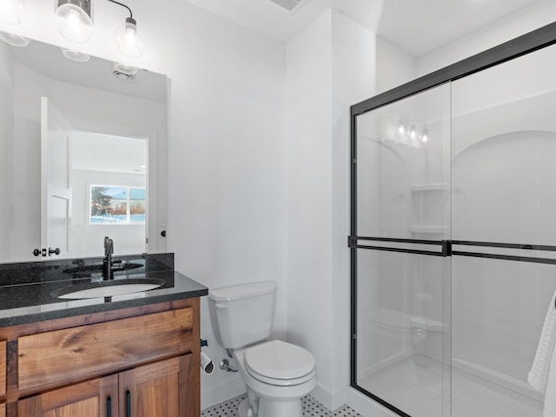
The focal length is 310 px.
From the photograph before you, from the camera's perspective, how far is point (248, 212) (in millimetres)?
2118

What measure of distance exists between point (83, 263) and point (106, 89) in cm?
91

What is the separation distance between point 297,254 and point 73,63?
5.56 ft

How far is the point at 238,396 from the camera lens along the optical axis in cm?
203

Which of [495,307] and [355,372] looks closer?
[495,307]

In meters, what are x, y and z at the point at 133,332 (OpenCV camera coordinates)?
(-0.53, 0.46, 1.14)

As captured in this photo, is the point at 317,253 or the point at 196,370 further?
the point at 317,253

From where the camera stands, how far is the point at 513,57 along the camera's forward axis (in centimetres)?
133

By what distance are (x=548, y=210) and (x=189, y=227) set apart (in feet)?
5.76

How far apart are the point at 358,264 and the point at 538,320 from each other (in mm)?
909

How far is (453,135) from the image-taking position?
1605 millimetres

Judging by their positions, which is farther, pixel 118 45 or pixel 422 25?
pixel 422 25

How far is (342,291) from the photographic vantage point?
2000 mm

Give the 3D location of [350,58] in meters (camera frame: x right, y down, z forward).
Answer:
(0.49, -1.01, 2.09)

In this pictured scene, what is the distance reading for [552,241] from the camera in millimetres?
1284

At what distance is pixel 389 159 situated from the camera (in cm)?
189

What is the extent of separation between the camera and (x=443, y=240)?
163 centimetres

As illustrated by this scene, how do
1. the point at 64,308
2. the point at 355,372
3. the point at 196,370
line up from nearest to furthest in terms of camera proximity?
the point at 64,308 → the point at 196,370 → the point at 355,372

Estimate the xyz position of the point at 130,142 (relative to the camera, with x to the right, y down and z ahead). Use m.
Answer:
(-0.82, -0.37, 1.73)

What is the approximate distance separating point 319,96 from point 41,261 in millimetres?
1801

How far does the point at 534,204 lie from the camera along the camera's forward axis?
1.34 metres

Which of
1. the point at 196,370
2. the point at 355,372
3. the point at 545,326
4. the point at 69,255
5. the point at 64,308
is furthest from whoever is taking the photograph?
the point at 355,372

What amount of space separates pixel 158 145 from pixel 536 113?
73.0 inches
